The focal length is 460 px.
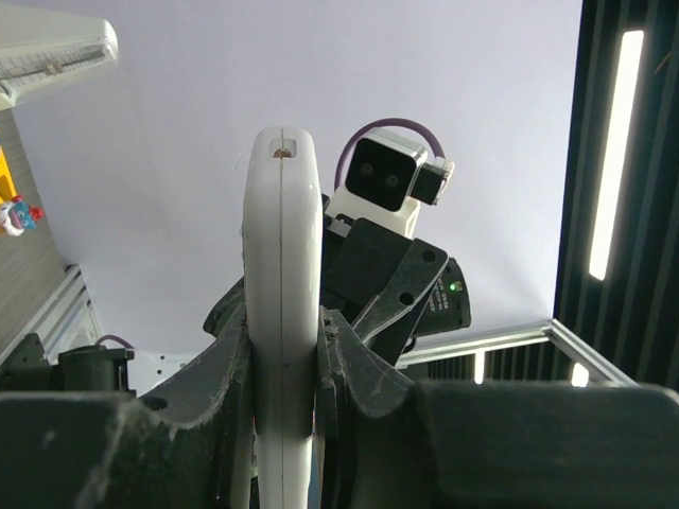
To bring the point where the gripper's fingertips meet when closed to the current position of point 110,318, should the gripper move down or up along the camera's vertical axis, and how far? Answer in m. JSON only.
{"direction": "down", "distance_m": 0.102}

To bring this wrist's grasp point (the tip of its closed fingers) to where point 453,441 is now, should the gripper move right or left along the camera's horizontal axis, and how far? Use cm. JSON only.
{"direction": "right", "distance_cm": 2.5}

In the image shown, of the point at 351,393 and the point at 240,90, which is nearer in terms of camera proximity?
the point at 351,393

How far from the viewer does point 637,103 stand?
6.983 feet

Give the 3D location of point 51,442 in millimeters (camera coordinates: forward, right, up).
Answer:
(30, -20, -13)

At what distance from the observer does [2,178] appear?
552 millimetres

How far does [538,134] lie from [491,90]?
0.13m

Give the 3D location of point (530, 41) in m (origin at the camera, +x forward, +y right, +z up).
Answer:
(0.800, 0.321, 0.360)

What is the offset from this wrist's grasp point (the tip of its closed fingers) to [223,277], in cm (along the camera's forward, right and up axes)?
(69.2, -20.2, -2.4)

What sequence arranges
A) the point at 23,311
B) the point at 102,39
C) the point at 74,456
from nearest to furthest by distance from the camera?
1. the point at 74,456
2. the point at 102,39
3. the point at 23,311

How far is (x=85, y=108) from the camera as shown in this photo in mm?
689

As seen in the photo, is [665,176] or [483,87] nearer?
[483,87]

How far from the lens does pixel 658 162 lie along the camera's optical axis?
205.8 centimetres

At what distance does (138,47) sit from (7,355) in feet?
1.57

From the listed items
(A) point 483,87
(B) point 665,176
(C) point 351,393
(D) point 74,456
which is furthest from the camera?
(B) point 665,176

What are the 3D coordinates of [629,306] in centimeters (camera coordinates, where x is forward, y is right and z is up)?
(230.3, 138.2, -25.2)

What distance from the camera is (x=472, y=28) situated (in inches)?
30.40

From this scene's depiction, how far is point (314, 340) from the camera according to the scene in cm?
11.2

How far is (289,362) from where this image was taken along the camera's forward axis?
0.11 meters

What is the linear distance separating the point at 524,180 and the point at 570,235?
2024mm

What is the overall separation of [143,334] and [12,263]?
1.046 ft

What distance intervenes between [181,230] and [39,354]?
301 millimetres

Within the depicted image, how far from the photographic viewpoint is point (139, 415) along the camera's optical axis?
0.04 metres

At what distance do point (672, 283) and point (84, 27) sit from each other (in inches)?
92.86

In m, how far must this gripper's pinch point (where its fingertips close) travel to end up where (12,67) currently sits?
0.53

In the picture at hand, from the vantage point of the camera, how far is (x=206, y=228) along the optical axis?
2.632 ft

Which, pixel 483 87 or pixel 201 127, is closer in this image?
pixel 201 127
